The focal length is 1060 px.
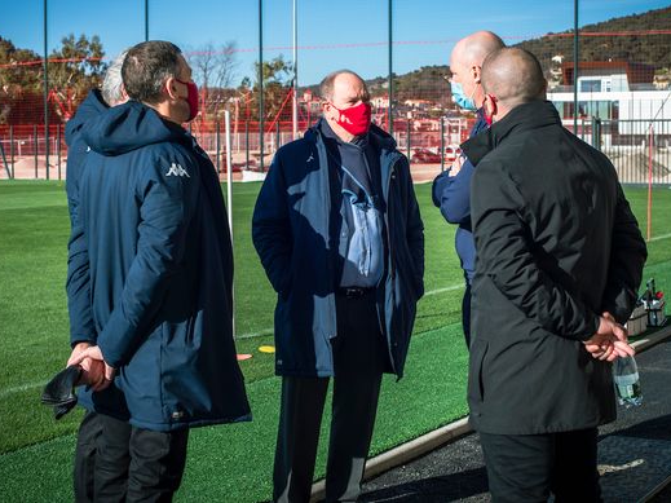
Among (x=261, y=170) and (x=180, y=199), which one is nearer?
(x=180, y=199)

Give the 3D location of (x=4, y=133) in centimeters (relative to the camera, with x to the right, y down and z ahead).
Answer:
(-1720, -611, 5500)

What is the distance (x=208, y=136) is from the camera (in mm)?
48875

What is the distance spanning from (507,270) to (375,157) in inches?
66.9

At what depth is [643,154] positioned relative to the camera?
37905 millimetres

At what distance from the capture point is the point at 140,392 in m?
3.70

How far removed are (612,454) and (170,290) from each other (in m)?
3.25

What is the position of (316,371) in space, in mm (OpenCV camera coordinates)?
(-87, 537, 4734)

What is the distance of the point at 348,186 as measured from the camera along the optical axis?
191 inches

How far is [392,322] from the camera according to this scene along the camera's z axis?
15.8 ft

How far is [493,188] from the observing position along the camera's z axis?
3460 mm

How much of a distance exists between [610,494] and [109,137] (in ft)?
10.2

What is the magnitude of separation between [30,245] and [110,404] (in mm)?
14416

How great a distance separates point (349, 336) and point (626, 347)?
1452 mm

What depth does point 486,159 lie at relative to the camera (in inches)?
139

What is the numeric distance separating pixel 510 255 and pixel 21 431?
13.0ft

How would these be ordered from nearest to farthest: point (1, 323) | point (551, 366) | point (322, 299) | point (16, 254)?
point (551, 366) < point (322, 299) < point (1, 323) < point (16, 254)

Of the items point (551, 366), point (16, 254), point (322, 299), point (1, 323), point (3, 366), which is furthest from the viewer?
point (16, 254)

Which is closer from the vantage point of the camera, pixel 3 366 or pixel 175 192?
pixel 175 192

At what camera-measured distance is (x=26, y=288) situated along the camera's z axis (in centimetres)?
1255

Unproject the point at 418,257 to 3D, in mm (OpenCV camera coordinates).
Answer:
(404, 32, 5174)

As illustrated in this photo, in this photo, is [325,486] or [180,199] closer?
[180,199]

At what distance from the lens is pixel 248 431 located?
6318 millimetres
